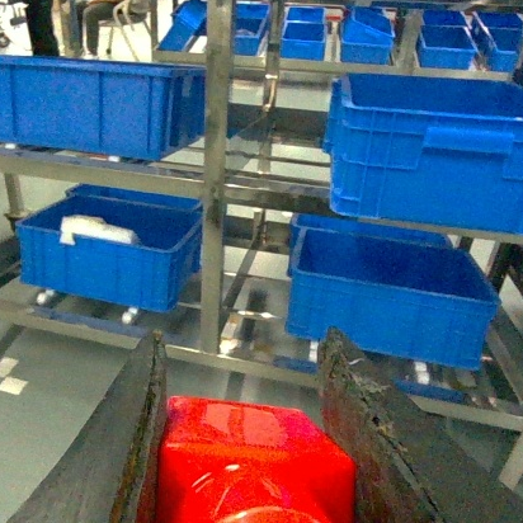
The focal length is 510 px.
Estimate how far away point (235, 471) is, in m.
0.076
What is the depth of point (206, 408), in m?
0.094
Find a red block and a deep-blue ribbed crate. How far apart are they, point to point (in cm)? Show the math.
Red block: at (240, 462), depth ≈ 7.7 cm
Deep-blue ribbed crate: at (406, 300), depth ≈ 107.3 cm
Offset in the image plane ≈ 45.3 cm
Depth offset = 107.3 − 7.7 = 99.6 cm
Distance = √(offset in the image plane² + depth offset²) = √(45.3² + 99.6²) = 109.4 cm
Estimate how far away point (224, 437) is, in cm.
8.2
